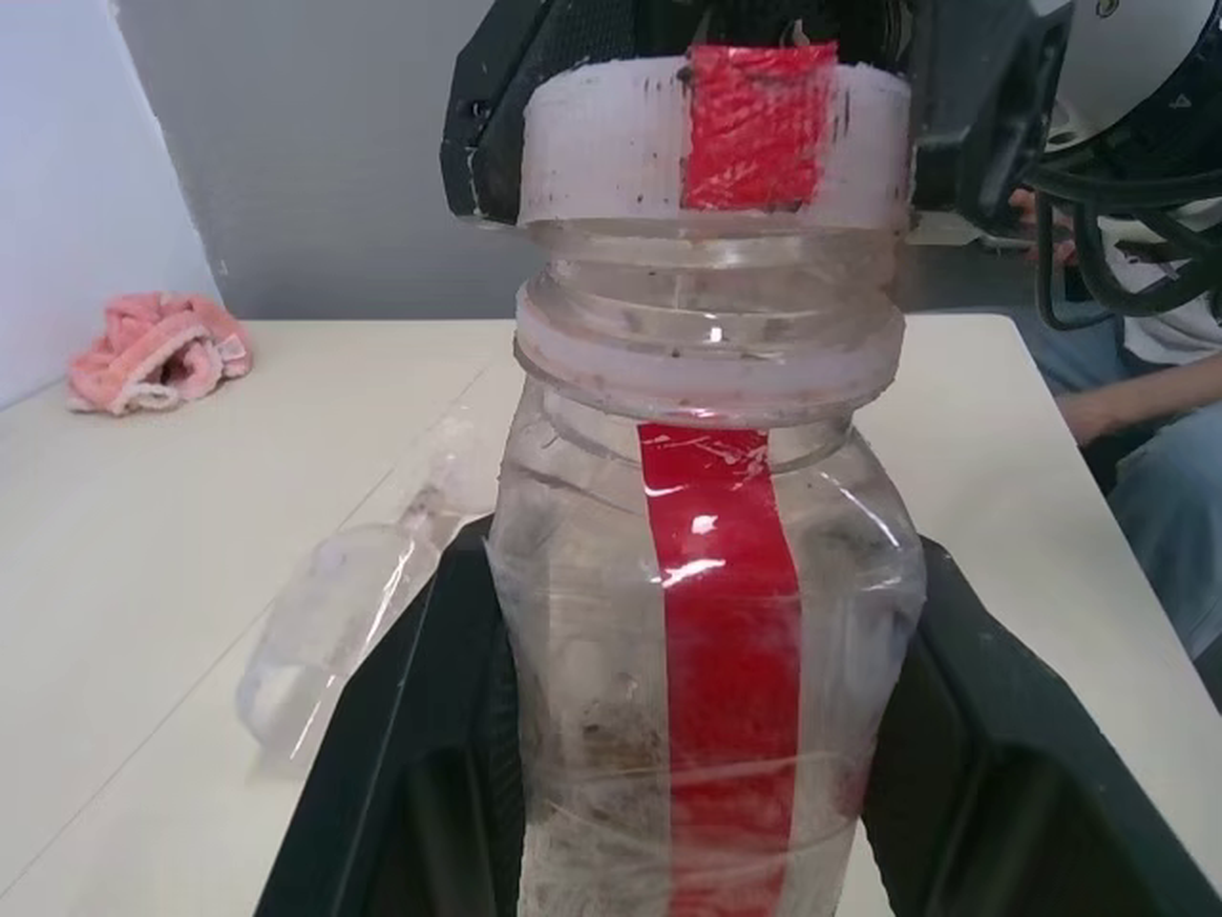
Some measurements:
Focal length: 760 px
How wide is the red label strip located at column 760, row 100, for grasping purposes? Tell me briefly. That'd be about 0.4 inches.
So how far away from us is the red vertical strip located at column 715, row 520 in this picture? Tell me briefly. Around 2.4 inches.
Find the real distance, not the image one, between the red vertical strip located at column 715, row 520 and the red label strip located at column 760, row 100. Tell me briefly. Best guess: 1.3 inches.
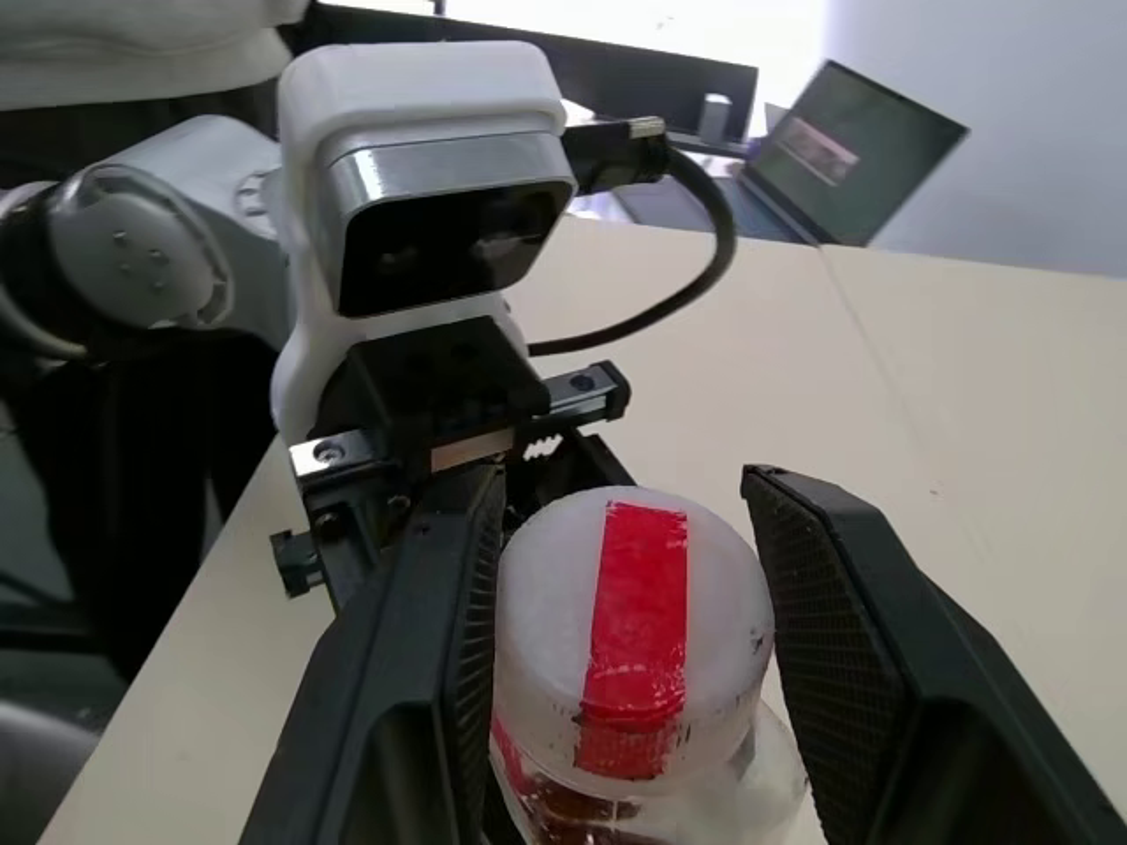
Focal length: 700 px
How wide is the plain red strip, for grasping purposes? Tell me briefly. That'd be about 0.4 inches.
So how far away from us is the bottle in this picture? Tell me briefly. Around 3.1 inches.
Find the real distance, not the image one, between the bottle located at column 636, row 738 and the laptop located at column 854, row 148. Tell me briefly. Best guess: 38.9 inches.
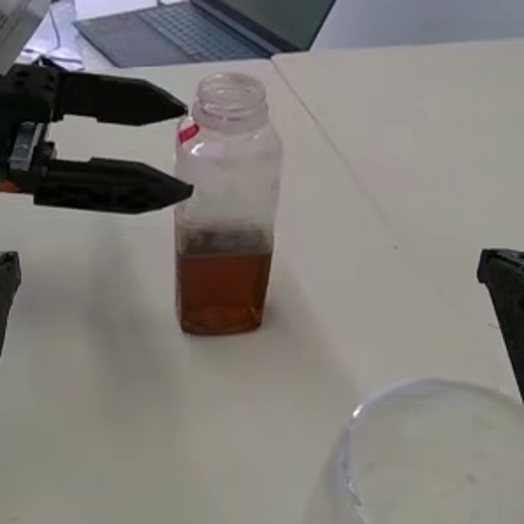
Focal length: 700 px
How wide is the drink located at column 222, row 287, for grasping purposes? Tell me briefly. That'd be about 2.0 inches.
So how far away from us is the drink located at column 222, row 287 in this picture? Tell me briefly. Around 15.5 inches.
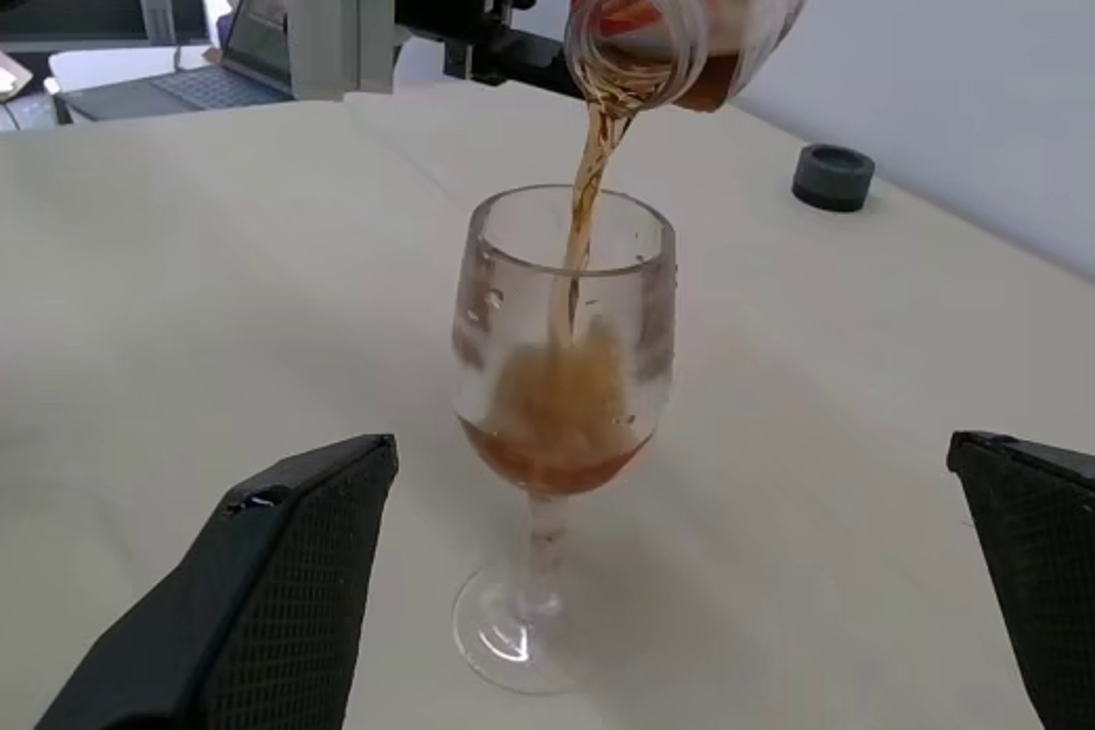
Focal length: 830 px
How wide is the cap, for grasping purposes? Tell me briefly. That'd be about 2.3 inches.
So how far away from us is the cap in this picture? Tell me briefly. Around 26.2 inches.
